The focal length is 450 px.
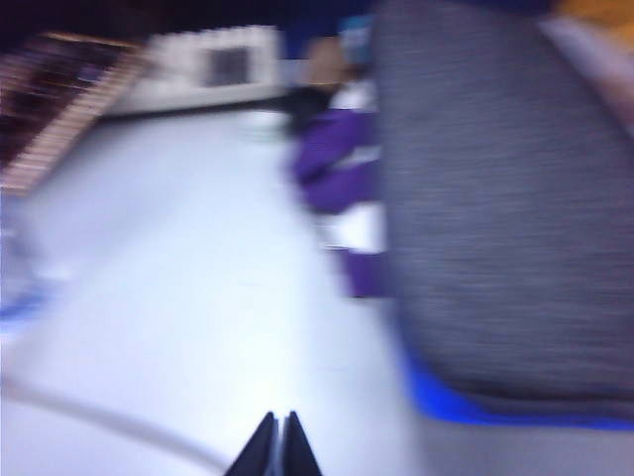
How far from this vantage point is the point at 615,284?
19.7cm

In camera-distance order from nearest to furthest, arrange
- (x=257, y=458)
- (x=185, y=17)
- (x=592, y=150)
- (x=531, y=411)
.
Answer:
(x=257, y=458), (x=531, y=411), (x=592, y=150), (x=185, y=17)

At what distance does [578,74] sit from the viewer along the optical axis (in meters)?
0.33

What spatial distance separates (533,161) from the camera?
267 millimetres

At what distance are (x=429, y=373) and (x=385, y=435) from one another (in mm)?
65

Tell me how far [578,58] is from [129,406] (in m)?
0.38

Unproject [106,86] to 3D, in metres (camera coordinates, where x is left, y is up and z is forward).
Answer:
(0.217, 0.150, 0.455)

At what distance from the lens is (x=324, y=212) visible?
13.95 inches

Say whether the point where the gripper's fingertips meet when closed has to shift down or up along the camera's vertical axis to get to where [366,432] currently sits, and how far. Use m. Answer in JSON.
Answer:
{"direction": "down", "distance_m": 0.057}

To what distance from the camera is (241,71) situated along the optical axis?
1.662ft

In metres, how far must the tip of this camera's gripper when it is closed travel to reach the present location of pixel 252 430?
0.14

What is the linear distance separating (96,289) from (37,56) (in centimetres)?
33.4

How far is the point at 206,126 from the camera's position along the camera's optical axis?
492 millimetres

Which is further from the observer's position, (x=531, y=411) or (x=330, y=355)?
(x=330, y=355)

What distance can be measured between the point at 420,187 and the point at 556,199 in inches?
2.79

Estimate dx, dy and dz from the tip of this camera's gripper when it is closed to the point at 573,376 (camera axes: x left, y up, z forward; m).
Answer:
(-0.101, -0.014, 0.071)

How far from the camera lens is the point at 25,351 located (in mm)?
269

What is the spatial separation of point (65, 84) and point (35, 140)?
0.08 meters

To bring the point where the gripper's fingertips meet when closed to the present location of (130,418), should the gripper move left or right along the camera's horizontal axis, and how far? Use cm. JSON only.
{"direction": "left", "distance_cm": 8.9}

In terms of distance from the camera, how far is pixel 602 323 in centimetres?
18.2

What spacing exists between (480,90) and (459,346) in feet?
0.71

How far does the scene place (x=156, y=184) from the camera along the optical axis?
0.41 metres

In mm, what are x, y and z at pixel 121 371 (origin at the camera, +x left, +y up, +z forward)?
(113, -76, 254)

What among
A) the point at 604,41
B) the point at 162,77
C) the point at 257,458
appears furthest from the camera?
the point at 162,77

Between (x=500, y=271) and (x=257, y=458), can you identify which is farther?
(x=500, y=271)

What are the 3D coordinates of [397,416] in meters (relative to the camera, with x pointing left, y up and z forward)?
(-0.037, -0.088, 0.223)

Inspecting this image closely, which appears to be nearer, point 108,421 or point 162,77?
point 108,421
